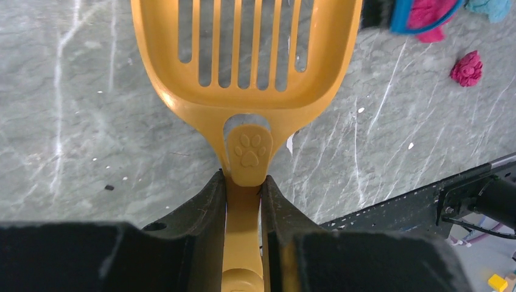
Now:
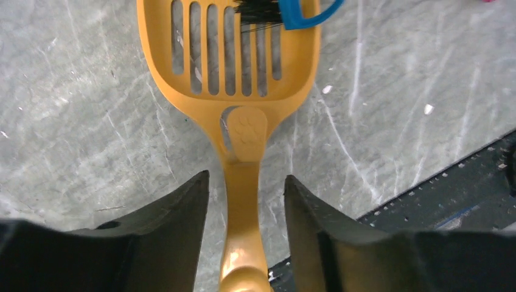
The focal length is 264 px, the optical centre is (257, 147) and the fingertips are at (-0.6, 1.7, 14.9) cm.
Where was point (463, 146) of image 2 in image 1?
[421, 179]
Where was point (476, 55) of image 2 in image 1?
[445, 118]
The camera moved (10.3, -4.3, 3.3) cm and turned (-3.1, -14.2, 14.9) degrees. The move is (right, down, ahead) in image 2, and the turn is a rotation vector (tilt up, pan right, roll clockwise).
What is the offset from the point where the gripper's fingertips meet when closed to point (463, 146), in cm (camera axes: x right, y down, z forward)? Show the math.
Same point in image 1: (421, 179)
Lens distortion: small
Without the rotation = (421, 179) rotated by (3.1, 14.2, -14.9) degrees = (532, 108)
Shift in x = 532 − 463 = 69 px
Pixels from centre = 532 − 257 = 275 px
Depth = (focal length × move right − pixels from centre × move ahead) / shift = (264 × 10.3 − 275 × 3.3) / 69 = (2719.2 − 907.5) / 69 = 1811.7 / 69 = 26.3 cm
Right of the camera ≈ 20.9 cm
Down from the camera ≈ -0.1 cm
From the fingertips = (right, down, depth) − fingertips = (20.9, -0.1, 26.3) − (-0.6, 1.7, 14.9) = (21.5, -1.8, 11.4) cm
Would the fingertips close on that exact spot? no
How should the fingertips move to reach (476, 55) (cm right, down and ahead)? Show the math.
Same point in image 1: (445, 118)
Lens distortion: small
Without the rotation = (445, 118) rotated by (3.1, 14.2, -14.9) degrees = (550, 24)
Shift in x = 550 − 476 = 74 px
Pixels from centre = 550 − 257 = 293 px
Depth = (focal length × move right − pixels from centre × move ahead) / shift = (264 × 10.3 − 293 × 3.3) / 74 = (2719.2 − 966.9) / 74 = 1752.3 / 74 = 23.7 cm
Right of the camera ≈ 20.0 cm
Down from the camera ≈ -8.4 cm
From the fingertips = (right, down, depth) − fingertips = (20.0, -8.4, 23.7) − (-0.6, 1.7, 14.9) = (20.6, -10.1, 8.8) cm
Would the fingertips close on that exact spot? no
